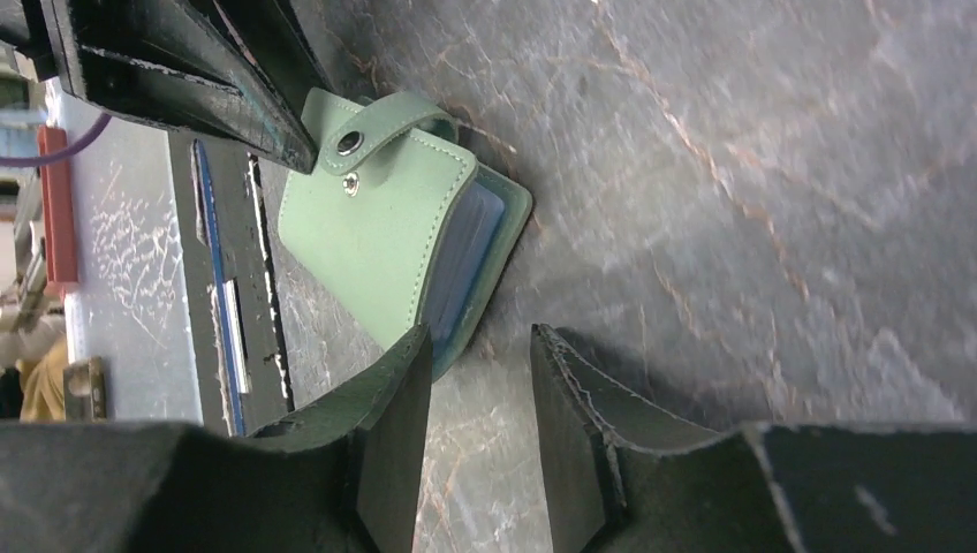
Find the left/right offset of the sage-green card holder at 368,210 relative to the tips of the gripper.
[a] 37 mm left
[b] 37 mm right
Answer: [a]
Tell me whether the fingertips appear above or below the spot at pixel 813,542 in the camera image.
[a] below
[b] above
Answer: [b]
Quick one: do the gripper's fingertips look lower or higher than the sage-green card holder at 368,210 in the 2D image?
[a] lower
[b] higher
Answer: [a]
